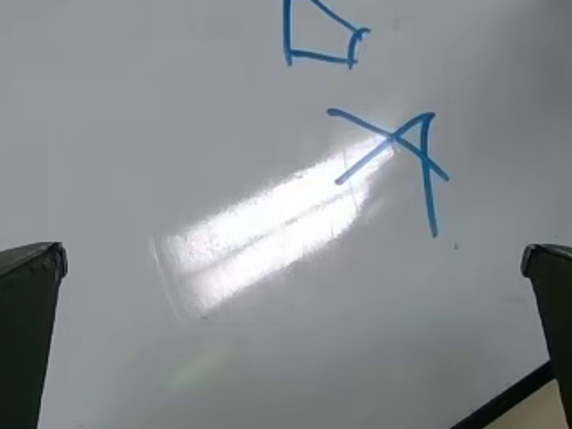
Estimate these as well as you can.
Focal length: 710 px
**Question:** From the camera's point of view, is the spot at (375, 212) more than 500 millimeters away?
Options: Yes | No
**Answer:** No

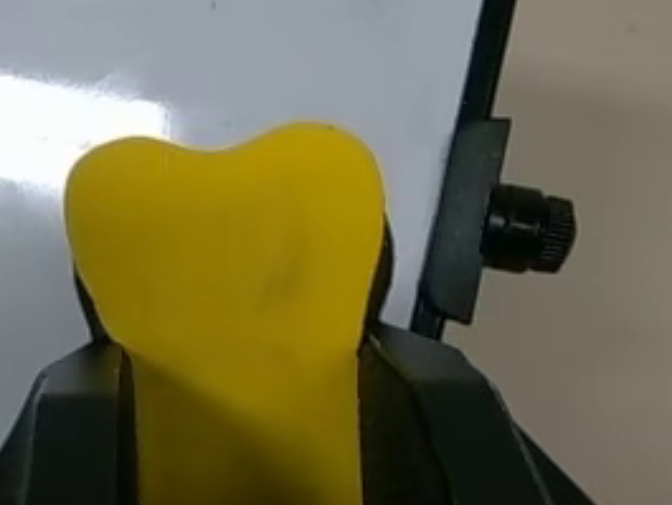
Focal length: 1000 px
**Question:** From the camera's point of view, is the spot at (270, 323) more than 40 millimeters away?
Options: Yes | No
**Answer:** Yes

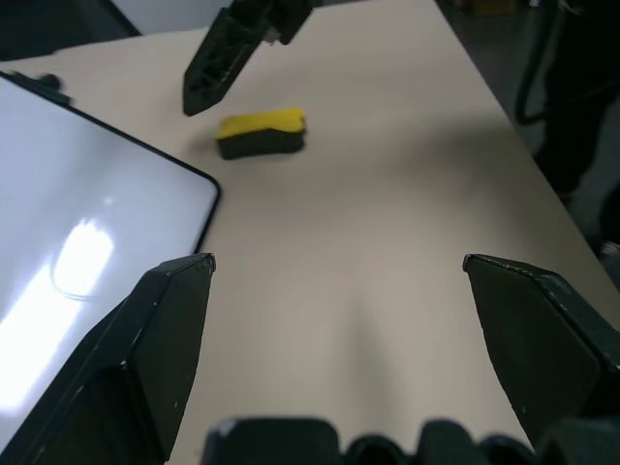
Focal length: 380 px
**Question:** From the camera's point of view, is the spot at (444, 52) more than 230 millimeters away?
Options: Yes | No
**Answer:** Yes

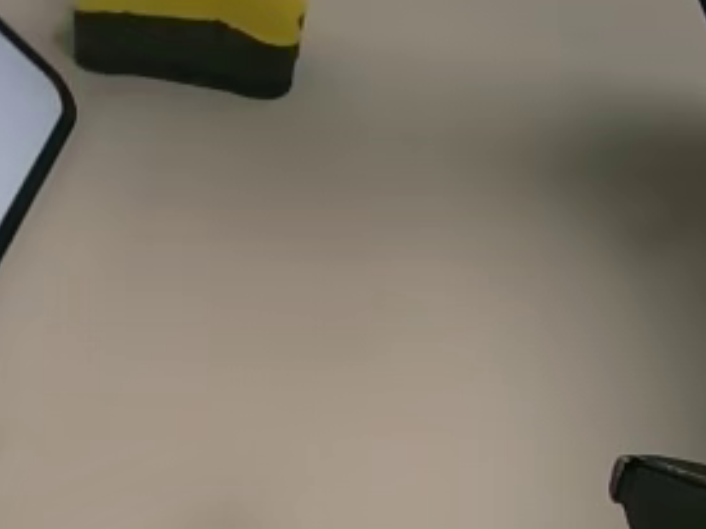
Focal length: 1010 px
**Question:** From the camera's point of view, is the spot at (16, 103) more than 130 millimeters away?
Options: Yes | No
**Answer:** Yes

